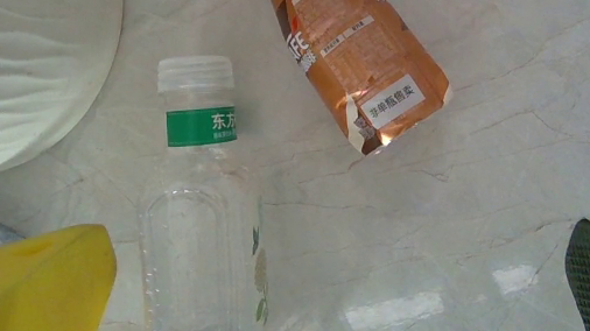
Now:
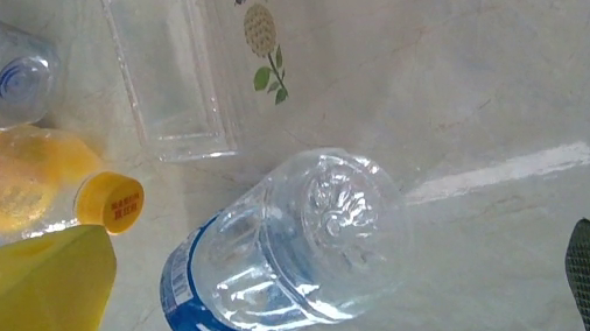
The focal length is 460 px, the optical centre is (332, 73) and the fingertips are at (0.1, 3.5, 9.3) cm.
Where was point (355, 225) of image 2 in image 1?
out of view
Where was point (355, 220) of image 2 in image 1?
out of view
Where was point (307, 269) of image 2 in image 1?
out of view
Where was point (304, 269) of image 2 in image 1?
out of view
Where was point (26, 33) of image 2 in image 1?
out of view
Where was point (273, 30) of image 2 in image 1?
[266, 265]
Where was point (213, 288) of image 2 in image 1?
out of view
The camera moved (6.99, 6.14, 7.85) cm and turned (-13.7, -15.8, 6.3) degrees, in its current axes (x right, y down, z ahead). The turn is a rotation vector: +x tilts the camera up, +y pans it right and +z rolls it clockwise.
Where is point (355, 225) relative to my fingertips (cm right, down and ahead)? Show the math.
In image 1: out of view, so can't triangulate
Depth by eye ~ 17.6 cm
Right of the camera = (x - centre x) * depth / focal length = (355 - 332) * 17.6 / 460 = 0.9 cm
Down from the camera = (y - centre y) * depth / focal length = (225 - 73) * 17.6 / 460 = 5.8 cm
Offset = (right, down, depth) - fingertips = (0.9, 5.8, 17.6) - (0.1, 3.5, 9.3) = (0.8, 2.3, 8.3) cm
If I closed now, would that point be between the fingertips? no
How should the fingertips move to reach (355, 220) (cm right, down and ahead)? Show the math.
In image 1: out of view, so can't triangulate
Depth by eye ~ 17.8 cm
Right of the camera = (x - centre x) * depth / focal length = (355 - 332) * 17.8 / 460 = 0.9 cm
Down from the camera = (y - centre y) * depth / focal length = (220 - 73) * 17.8 / 460 = 5.7 cm
Offset = (right, down, depth) - fingertips = (0.9, 5.7, 17.8) - (0.1, 3.5, 9.3) = (0.8, 2.2, 8.5) cm
If I closed now, would that point be between the fingertips? no
